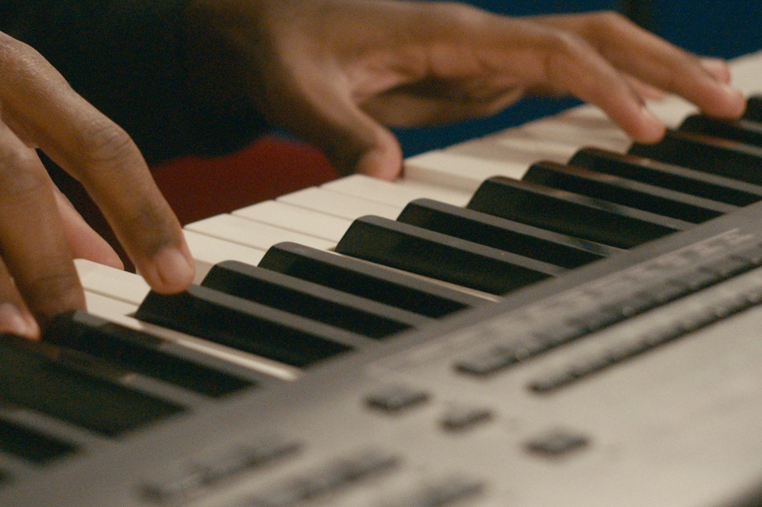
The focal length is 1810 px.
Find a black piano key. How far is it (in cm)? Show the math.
Location: (248, 326)
Opposite edges: (141, 302), (366, 342)
Span in pixels = √((366 − 141)² + (342 − 302)²) = 229 px
Physical span ≈ 7.2 cm
Distance from the camera = focal length × physical span / span in pixels = 1810 × 7.2 / 229 = 56.9 cm
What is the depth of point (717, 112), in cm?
81.2
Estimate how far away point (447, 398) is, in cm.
50.2
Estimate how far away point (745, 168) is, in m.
0.744
